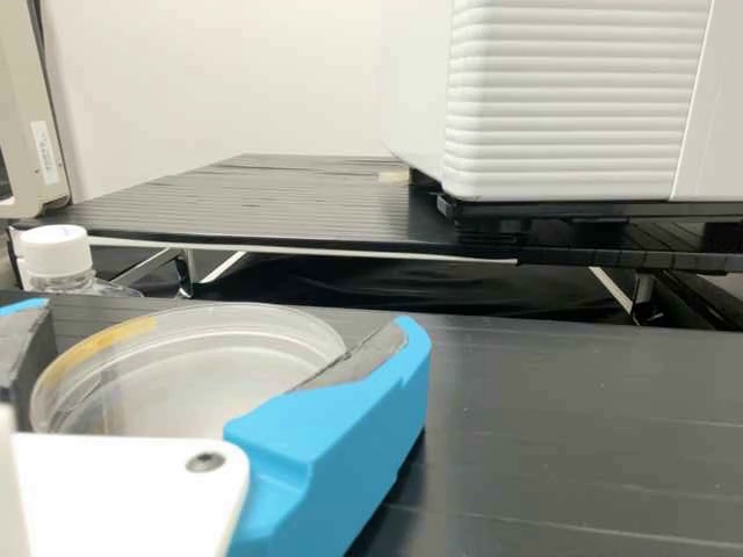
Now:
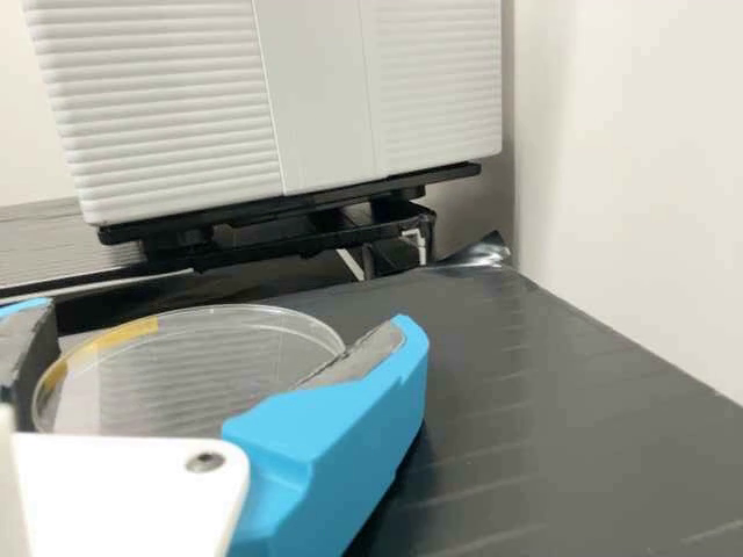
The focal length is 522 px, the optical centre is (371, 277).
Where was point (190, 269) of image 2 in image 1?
[514, 260]
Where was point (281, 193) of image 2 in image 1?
[666, 197]
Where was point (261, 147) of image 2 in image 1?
[666, 140]
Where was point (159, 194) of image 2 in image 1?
[539, 176]
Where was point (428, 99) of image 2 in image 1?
out of view
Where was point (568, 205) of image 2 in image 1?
out of view
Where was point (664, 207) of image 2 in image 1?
out of view
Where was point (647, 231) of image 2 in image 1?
out of view
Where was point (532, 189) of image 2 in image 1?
out of view
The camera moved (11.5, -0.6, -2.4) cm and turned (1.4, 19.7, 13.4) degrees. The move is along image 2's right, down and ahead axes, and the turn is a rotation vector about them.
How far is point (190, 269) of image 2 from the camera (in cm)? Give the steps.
Match in image 1: (514, 260)
Lens distortion: small
Without the rotation = (514, 260) rotated by (-1.4, -19.7, -13.4) degrees = (326, 262)
Disparity in x = 326 − 190 = 136 px
Pixels from centre = 326 − 371 = -45 px
Depth = (focal length × move right − pixels from centre × move ahead) ÷ disparity = (522 × 11.5 − (-45) × (-2.4)) ÷ 136 = (6003 − 108) ÷ 136 = 5895 ÷ 136 = 43.3 cm
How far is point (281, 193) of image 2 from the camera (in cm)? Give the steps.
Match in image 1: (666, 197)
Lens distortion: small
Without the rotation = (666, 197) rotated by (-1.4, -19.7, -13.4) degrees = (441, 179)
Disparity in x = 441 − 281 = 160 px
Pixels from centre = 441 − 371 = 70 px
Depth = (focal length × move right − pixels from centre × move ahead) ÷ disparity = (522 × 11.5 − 70 × (-2.4)) ÷ 160 = (6003 − (-168)) ÷ 160 = 6171 ÷ 160 = 38.6 cm
